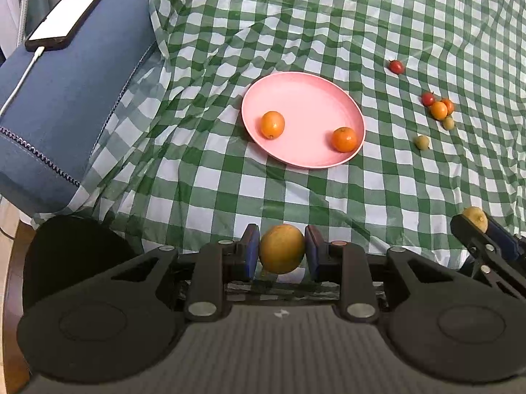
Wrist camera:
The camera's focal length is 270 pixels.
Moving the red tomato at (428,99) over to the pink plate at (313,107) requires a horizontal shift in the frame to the left.
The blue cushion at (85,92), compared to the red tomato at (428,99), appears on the left side in the image.
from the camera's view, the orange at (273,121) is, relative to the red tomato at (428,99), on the left.
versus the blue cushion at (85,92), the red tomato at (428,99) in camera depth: farther
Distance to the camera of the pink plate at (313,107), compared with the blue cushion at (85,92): farther.
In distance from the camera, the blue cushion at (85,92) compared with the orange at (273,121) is closer.
